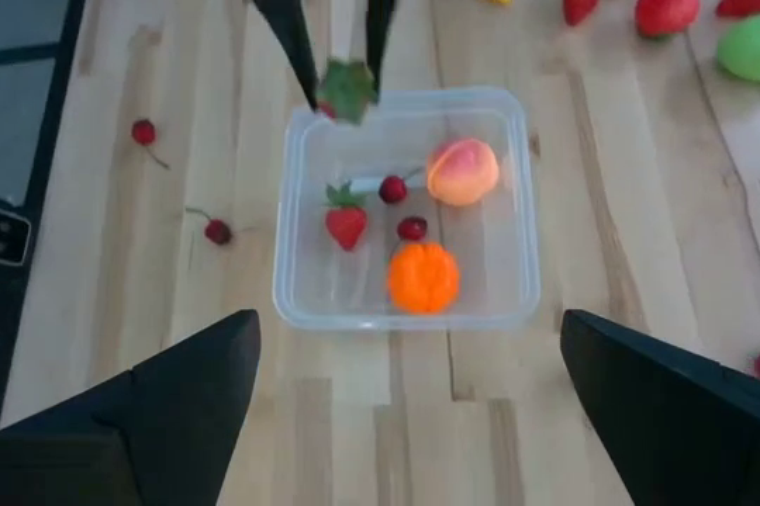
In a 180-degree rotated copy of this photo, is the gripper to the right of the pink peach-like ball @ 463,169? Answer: Yes.
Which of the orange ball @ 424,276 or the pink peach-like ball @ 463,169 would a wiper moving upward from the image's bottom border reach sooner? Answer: The orange ball.
